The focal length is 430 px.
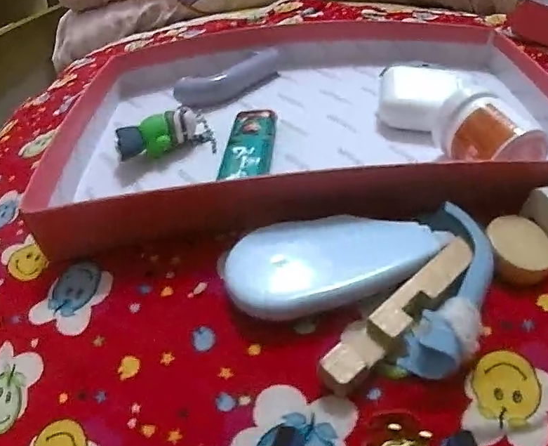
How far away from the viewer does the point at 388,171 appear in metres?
0.158

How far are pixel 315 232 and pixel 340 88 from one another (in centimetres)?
14.5

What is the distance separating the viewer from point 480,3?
667 mm

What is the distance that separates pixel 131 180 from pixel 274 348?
0.128m

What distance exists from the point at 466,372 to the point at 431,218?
0.062m

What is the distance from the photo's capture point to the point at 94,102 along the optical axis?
257 millimetres

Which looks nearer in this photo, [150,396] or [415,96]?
[150,396]

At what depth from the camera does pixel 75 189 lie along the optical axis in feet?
0.730

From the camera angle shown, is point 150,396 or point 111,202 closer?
point 150,396

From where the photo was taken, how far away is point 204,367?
0.140 metres

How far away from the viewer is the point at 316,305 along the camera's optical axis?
0.139 metres

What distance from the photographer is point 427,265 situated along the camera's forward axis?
0.144m

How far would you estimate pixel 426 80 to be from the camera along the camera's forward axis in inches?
8.66

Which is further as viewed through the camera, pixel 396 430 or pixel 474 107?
pixel 474 107

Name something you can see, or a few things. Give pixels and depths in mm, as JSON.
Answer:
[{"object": "wooden block", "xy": [396, 317], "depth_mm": 131}, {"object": "round wooden disc", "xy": [520, 252], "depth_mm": 147}, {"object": "green lighter", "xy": [247, 143], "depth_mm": 210}, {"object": "orange-labelled bottle", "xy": [484, 128], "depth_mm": 166}, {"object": "lilac handle", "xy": [228, 79], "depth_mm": 263}, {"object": "white case", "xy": [414, 96], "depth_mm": 213}]

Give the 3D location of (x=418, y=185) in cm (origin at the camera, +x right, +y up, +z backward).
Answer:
(5.6, 1.6, -16.4)

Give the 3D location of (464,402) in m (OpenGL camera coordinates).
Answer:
(0.059, -0.056, -0.117)

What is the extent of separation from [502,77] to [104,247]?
0.923ft
